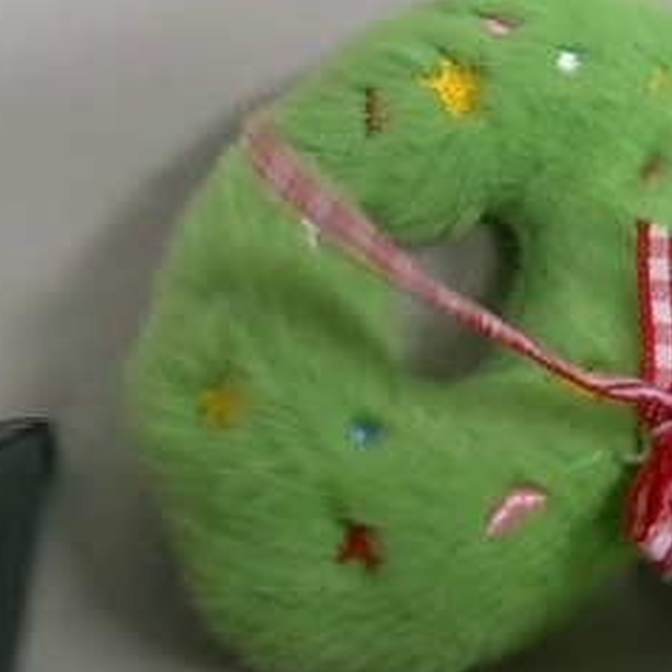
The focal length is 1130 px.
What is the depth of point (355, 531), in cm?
8.9
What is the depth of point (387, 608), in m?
0.090
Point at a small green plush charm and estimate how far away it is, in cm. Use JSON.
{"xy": [381, 523], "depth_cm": 8.9}
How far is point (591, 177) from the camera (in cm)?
10.4
